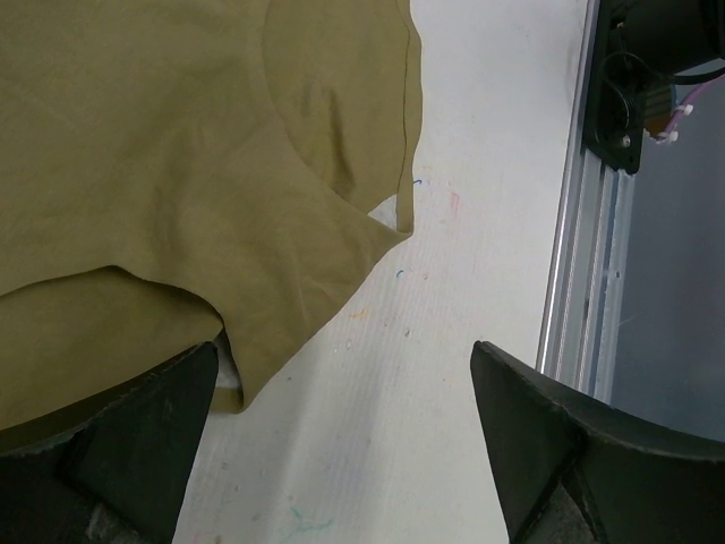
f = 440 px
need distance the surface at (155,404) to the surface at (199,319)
68 mm

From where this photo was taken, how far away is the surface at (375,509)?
215 mm

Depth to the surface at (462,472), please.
249 mm

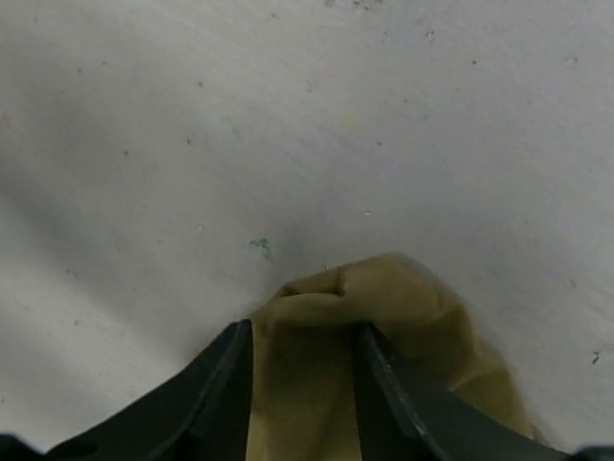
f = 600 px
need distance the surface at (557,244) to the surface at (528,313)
19 mm

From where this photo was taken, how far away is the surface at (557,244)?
132 mm

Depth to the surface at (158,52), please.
147 mm

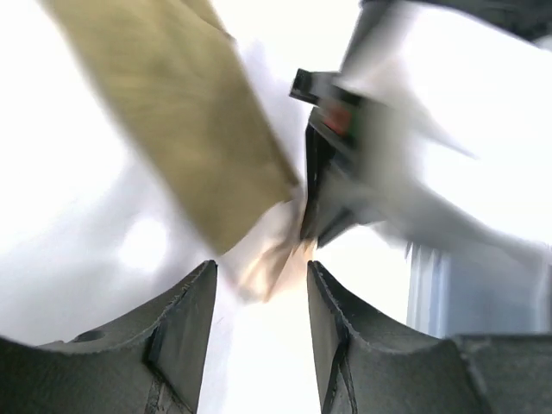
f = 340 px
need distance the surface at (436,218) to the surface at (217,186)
151 mm

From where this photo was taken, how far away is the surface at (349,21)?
321 mm

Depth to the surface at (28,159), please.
142 mm

